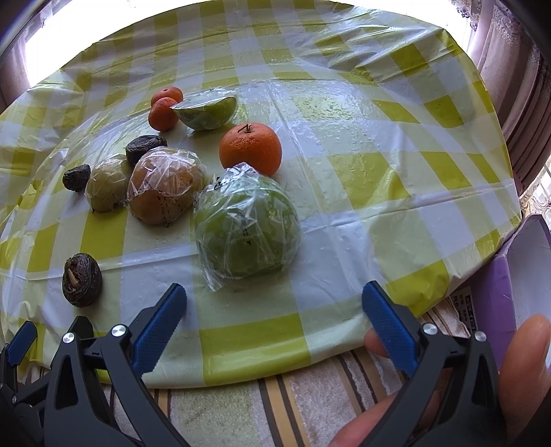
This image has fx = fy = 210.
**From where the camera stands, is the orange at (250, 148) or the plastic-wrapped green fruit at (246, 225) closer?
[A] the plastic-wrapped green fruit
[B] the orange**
[A]

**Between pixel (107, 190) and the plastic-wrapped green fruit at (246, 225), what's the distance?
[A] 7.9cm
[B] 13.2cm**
[B]

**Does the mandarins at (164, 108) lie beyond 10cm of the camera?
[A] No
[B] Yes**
[B]

